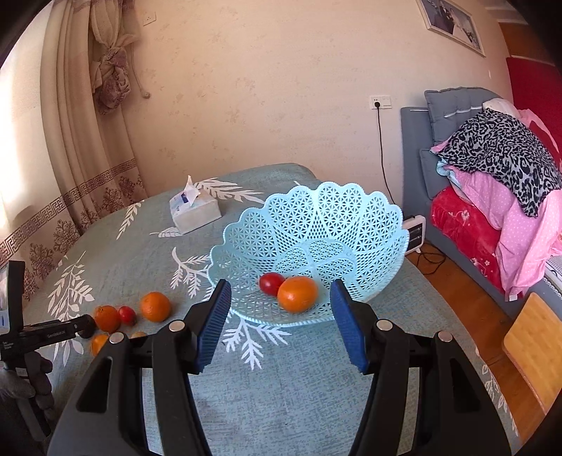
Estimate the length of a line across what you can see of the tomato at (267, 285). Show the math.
Real span ≈ 2.6 cm
Opposite edges: (264, 293), (275, 272)
Apparent span = √((275 − 264)² + (293 − 272)²) = 24 px
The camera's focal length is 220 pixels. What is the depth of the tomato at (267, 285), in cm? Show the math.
Distance = focal length × real span ÷ apparent span = 220 × 2.6 ÷ 24 = 23.8 cm
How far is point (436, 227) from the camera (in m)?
1.13
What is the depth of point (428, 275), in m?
1.03
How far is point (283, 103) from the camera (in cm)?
104.9
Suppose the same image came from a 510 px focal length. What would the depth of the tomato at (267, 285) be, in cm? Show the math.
Distance = focal length × real span ÷ apparent span = 510 × 2.6 ÷ 24 = 55.2 cm
